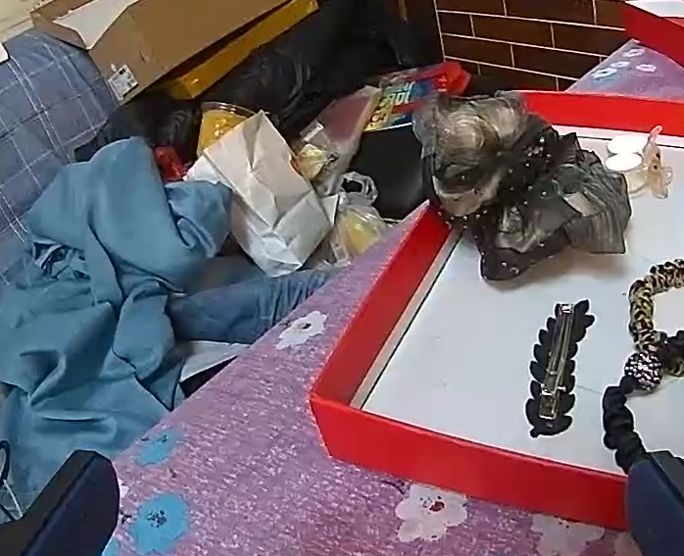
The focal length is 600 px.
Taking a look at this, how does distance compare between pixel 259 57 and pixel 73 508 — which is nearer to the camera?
pixel 73 508

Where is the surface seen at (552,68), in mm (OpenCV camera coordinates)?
(380, -385, 1006)

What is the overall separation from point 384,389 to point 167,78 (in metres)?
0.874

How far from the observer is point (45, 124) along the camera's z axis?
3.288ft

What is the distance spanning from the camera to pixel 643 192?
11.10 inches

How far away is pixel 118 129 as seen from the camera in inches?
39.03

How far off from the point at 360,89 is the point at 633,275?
0.927m

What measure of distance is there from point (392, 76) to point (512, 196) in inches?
38.49

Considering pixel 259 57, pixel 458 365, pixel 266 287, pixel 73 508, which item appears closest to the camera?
pixel 73 508

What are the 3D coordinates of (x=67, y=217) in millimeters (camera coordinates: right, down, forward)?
(-436, -96, 881)

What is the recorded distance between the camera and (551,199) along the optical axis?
0.226m

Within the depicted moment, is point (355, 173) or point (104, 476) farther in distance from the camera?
point (355, 173)

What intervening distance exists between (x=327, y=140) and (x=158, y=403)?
540 mm

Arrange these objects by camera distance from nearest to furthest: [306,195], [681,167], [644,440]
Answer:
[644,440]
[681,167]
[306,195]

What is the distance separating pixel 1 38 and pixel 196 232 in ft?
2.668

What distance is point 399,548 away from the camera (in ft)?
0.562

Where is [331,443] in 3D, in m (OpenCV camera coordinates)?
(-0.004, 0.055, 0.195)

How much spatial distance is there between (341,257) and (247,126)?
0.236m

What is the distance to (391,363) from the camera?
0.229 metres

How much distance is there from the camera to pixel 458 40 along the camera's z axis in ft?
3.806

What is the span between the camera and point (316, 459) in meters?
0.204

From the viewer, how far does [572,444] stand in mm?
180

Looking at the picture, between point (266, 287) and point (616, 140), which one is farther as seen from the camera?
point (266, 287)
